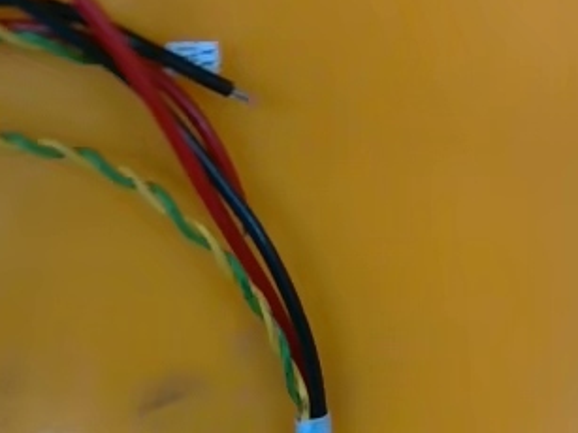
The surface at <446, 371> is 0.0 cm above the table.
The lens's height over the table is 8.7 cm.
